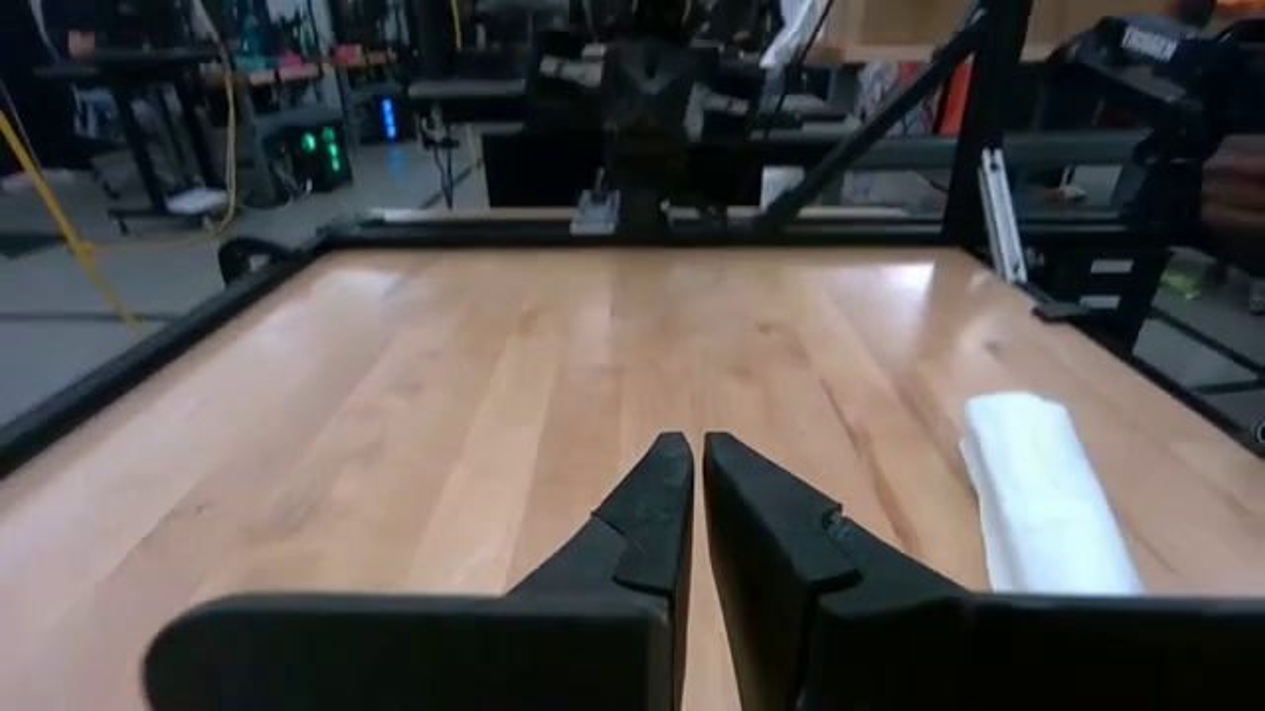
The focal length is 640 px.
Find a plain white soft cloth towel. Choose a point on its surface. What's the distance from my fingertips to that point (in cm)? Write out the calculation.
Where the fingertips would meet: at (697, 474), depth: about 11.0 cm
Plain white soft cloth towel: at (1056, 552), depth: about 26.9 cm
Ahead = object depth - fingertip depth = 26.9 - 11.0 = 15.9 cm
Right of the fingertips: about 16.7 cm
Down from the fingertips: about 6.1 cm
Distance = sqrt(ahead^2 + right^2 + down^2) = sqrt(15.9^2 + 16.7^2 + 6.1^2) = 23.9 cm
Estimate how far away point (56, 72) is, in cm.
379.8
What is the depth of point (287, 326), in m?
0.554
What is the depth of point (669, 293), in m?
0.615
